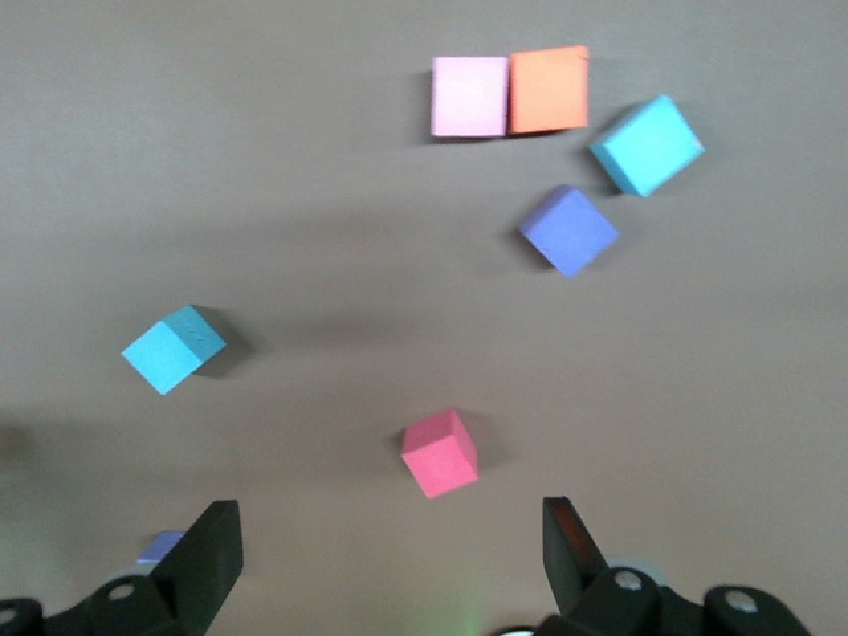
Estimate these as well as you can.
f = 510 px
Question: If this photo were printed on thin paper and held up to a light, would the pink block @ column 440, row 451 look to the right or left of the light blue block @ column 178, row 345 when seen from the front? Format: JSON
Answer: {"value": "right"}

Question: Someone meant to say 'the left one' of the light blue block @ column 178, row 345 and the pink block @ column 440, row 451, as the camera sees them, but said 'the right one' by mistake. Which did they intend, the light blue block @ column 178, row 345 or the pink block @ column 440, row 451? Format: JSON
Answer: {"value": "the light blue block"}

